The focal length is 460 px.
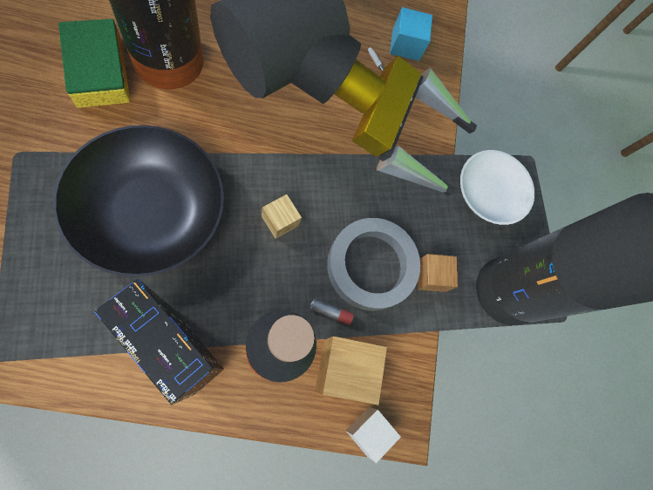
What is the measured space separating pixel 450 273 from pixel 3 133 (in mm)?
547

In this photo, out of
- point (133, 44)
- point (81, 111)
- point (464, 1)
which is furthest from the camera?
point (464, 1)

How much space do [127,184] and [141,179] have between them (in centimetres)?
1.7

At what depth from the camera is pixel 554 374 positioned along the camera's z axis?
1338 millimetres

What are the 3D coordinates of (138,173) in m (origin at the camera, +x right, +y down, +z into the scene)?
(-0.223, -0.084, 0.548)

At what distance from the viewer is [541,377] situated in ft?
4.359

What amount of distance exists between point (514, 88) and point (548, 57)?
0.212 meters

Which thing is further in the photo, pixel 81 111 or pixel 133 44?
pixel 81 111

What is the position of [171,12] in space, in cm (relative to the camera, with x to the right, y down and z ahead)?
(-15.9, -23.8, 47.2)

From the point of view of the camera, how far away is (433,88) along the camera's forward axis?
492 mm

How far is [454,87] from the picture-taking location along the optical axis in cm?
66.2

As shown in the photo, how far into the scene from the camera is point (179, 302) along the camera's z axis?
20.55 inches

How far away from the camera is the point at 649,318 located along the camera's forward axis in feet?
4.716

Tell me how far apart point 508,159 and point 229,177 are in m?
0.372

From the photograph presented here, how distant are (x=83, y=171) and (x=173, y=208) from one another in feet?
0.339

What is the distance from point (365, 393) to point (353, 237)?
0.179 m

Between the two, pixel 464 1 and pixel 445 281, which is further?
pixel 464 1

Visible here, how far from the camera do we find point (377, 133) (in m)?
0.455

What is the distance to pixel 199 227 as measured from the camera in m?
0.532

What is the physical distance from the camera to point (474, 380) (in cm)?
129.4

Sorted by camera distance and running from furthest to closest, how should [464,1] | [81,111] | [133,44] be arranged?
[464,1], [81,111], [133,44]

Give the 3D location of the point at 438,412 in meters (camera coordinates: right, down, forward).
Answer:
(0.304, 0.457, 1.254)

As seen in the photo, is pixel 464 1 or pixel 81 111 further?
pixel 464 1
